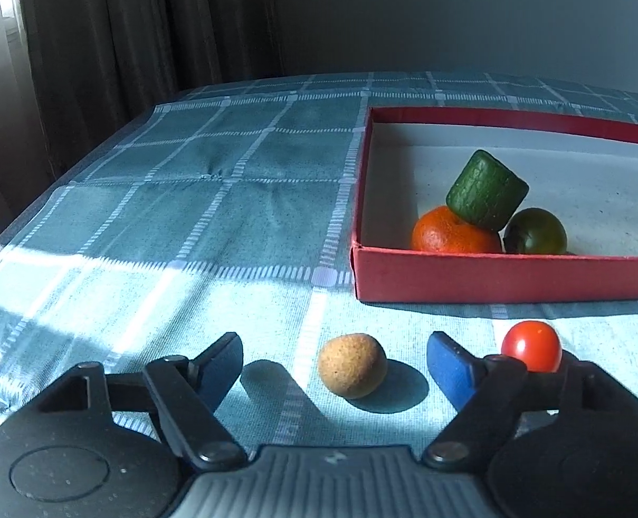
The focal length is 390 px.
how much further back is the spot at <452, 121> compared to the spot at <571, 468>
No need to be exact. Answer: Roughly 258 millimeters
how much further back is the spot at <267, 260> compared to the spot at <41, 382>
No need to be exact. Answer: Roughly 65 millimeters
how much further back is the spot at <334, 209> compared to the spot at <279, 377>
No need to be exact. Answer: Roughly 98 millimeters
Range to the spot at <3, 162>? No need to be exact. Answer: Roughly 539 millimeters
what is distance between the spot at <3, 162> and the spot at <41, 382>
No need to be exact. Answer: Roughly 630 millimeters
